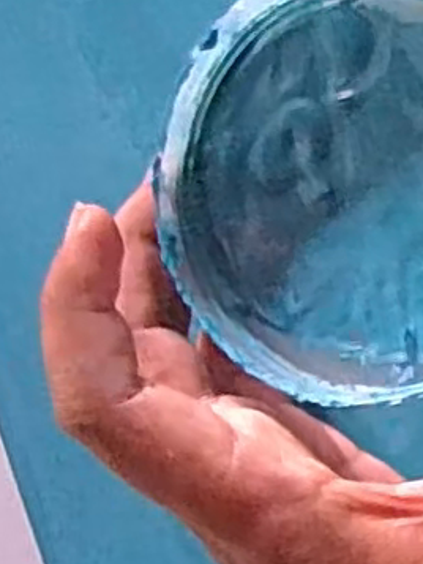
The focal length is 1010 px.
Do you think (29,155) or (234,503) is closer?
(234,503)

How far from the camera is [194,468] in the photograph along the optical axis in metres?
0.194

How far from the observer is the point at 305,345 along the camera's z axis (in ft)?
0.750

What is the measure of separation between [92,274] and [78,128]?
9.3 cm

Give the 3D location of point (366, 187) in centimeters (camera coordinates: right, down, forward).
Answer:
(3.4, -2.1, 22.0)

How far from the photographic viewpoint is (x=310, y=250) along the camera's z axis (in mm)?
227

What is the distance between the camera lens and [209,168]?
0.236m

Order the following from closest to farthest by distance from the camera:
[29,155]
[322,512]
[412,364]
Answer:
[322,512]
[412,364]
[29,155]

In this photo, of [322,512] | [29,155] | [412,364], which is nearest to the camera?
[322,512]

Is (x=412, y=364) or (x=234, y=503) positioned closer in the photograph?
(x=234, y=503)

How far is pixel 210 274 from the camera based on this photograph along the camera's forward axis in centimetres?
23.6

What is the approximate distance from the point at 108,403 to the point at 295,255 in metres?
0.059

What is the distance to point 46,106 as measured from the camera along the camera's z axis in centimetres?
28.4

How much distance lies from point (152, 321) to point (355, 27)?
7.9cm

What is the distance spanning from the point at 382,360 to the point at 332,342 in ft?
0.042

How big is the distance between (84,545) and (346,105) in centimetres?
14.2

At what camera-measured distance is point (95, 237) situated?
205 mm

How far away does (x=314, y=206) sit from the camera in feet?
0.740

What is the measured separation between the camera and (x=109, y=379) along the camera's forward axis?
19.7 cm

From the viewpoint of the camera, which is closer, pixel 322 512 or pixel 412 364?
pixel 322 512

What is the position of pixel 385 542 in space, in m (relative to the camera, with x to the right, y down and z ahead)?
(0.033, 0.050, 0.194)

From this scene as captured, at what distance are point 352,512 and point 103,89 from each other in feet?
0.470

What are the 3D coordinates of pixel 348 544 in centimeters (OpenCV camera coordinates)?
(2.6, 5.0, 19.4)
